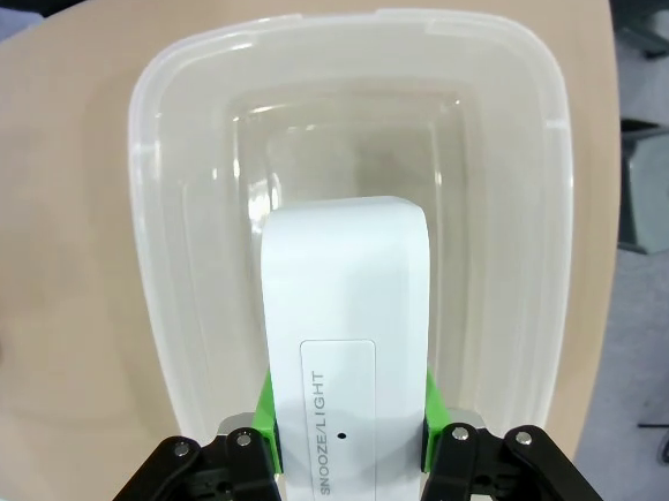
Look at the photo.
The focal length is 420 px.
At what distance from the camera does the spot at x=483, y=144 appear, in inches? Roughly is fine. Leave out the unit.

10

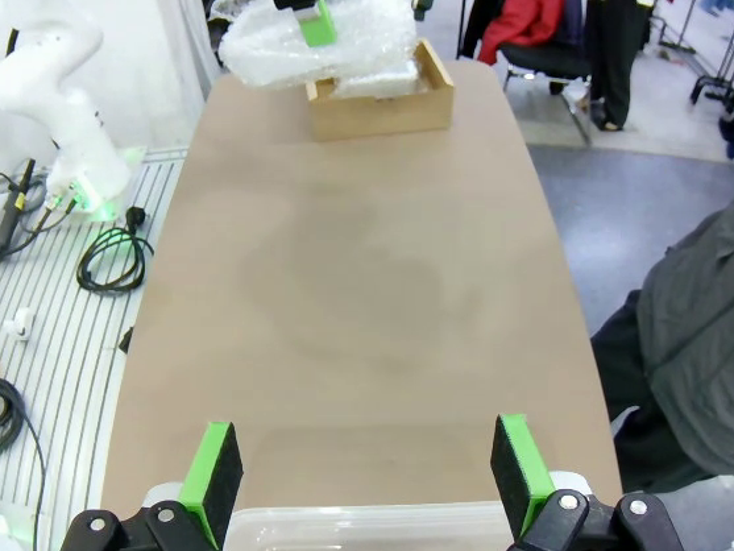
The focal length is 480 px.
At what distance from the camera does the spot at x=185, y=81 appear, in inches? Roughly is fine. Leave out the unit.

74

